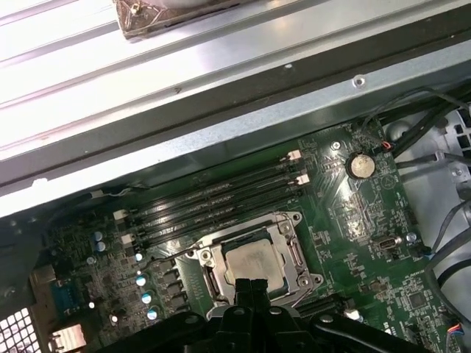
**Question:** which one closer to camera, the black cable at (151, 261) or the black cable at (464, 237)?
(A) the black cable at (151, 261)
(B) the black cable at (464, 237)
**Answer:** B

